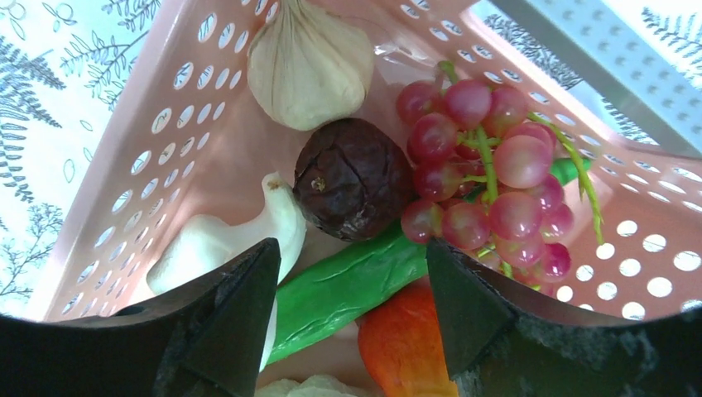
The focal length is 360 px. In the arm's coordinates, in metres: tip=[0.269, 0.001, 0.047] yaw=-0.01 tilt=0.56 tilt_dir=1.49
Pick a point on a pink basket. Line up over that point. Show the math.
Pink basket: at (191, 148)
Going straight down, the gripper lands at: (352, 241)
Offset right in the image ≈ -0.064 m
Offset up in the image ≈ 0.040 m
Image right, in the arm's axes = (cos(yaw), sin(yaw)) = (cos(-0.01), sin(-0.01)) = (1.000, -0.010)
Image up, in the arm's axes = (-sin(yaw), cos(yaw)) = (0.010, 1.000)
Move = offset right * image right + offset up * image up = -0.064 * (1.000, -0.010) + 0.040 * (0.010, 1.000) = (-0.064, 0.041) m
Target = tip + move = (0.269, 0.001) + (-0.064, 0.041) = (0.205, 0.042) m
Distance to move = sqrt((-0.064)^2 + 0.041^2) = 0.076 m
Already lined up (within 0.02 m)? 0.076 >= 0.02, so no
